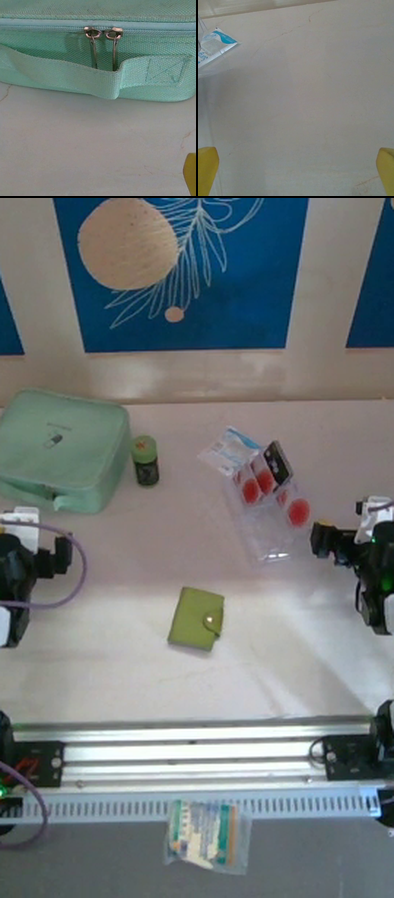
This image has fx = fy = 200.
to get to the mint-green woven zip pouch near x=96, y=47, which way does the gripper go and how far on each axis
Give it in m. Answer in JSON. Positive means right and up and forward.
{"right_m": 0.009, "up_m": 0.038, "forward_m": 0.078}

